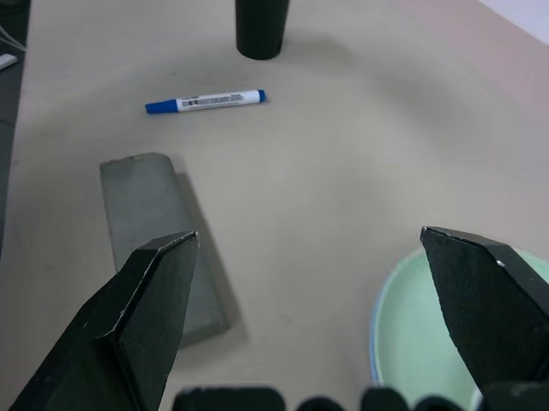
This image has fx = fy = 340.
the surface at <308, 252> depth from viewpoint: 0.26 m
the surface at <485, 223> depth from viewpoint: 0.30 m
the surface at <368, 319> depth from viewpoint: 0.23 m
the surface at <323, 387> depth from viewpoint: 0.20 m
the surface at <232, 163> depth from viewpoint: 0.30 m
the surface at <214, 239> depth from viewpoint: 0.25 m
